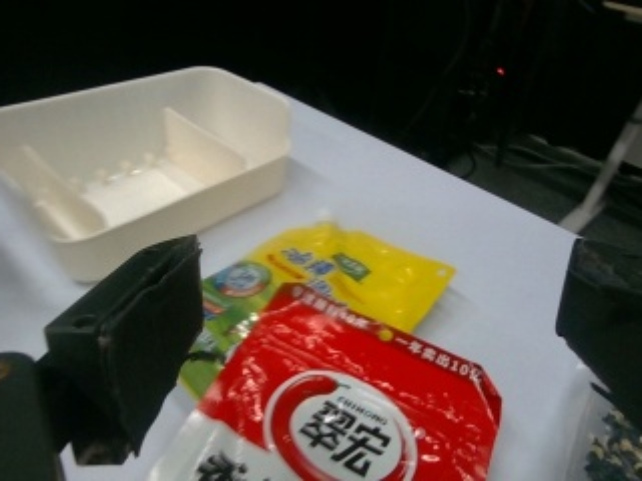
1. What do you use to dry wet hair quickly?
A hair dryer
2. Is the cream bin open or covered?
Open at the top
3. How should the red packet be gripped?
Grip it gently by an edge so that it isn't squeezed hard or punctured.
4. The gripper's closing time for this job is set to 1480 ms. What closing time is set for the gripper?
The gripper's closing time is set to 1480 ms.
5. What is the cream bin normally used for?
It is normally used for storing and sorting small items.
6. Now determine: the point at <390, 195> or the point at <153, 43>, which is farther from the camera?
The point at <153, 43>.
